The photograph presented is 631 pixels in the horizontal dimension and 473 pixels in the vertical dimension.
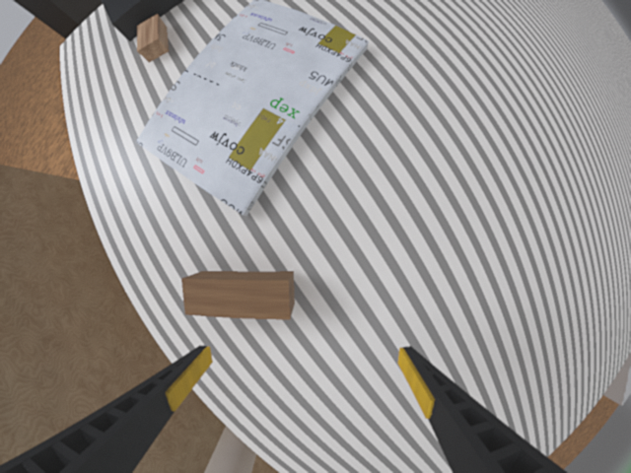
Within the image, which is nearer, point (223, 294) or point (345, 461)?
point (223, 294)

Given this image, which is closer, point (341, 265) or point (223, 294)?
point (223, 294)

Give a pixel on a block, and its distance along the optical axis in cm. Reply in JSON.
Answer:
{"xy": [240, 294], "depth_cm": 17.6}

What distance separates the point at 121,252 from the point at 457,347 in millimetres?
359

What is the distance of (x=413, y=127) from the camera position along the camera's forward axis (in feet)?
0.70

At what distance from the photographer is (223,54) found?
0.646 ft

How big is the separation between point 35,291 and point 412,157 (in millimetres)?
689

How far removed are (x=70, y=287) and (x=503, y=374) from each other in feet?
2.66

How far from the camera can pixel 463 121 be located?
21.2 centimetres

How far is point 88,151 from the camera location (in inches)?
8.41

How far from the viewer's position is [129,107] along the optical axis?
0.697ft

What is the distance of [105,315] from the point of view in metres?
0.46

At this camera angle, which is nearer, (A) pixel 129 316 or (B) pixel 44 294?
(B) pixel 44 294

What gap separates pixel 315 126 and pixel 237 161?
0.07 m

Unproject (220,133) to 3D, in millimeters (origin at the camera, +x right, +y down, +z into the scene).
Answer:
(-82, -88, 199)

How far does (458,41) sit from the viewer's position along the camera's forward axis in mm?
209

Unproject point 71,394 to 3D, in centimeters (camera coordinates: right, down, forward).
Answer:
(-45.2, 29.3, 25.7)

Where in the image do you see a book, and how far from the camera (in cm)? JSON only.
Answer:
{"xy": [249, 100], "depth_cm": 19.8}

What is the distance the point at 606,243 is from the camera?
0.21 meters
